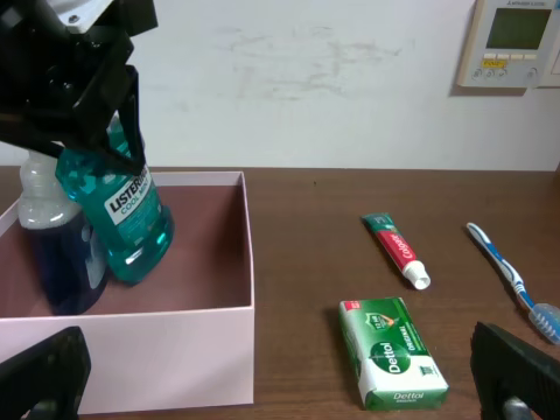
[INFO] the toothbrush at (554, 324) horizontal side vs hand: right
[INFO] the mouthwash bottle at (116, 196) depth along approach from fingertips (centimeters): 18
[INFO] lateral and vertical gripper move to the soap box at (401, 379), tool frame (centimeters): 9 right, 14 down
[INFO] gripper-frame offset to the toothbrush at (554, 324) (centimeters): 24 right, 15 down, 18 forward
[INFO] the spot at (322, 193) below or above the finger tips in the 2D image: above
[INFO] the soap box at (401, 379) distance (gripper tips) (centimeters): 20
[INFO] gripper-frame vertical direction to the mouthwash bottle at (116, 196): down
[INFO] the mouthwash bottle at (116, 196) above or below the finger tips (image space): above
